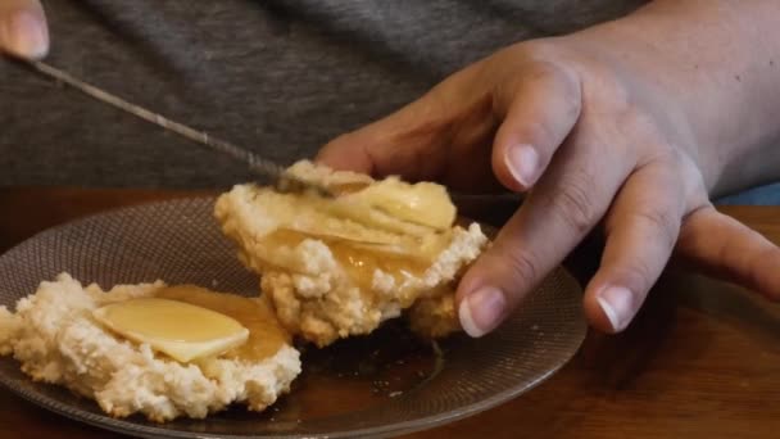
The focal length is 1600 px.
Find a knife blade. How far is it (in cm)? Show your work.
Position in the image: (189, 132)
Opposite edges: (27, 63), (330, 197)
Apparent size = √((330 - 27)² + (197 - 63)²) = 331 px
Actual size ≈ 10.0 cm
Depth = focal length × actual size / apparent size = 1600 × 10.0 / 331 = 48.3 cm
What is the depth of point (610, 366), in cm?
47.7
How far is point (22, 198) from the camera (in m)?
0.587
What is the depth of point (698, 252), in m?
0.516
